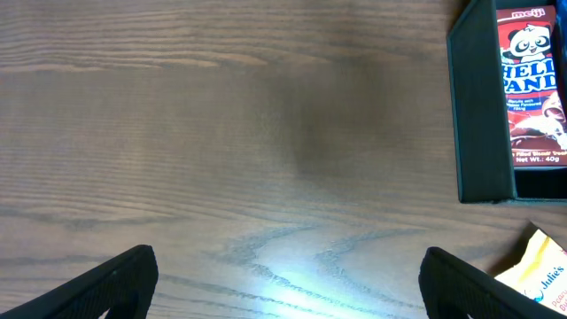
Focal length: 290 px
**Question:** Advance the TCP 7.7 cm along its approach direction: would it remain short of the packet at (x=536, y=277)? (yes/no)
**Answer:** Yes

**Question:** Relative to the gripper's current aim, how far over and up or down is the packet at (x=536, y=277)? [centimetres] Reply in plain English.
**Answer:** Move 21.8 cm to the right and 12.9 cm down to align with the packet at (x=536, y=277).

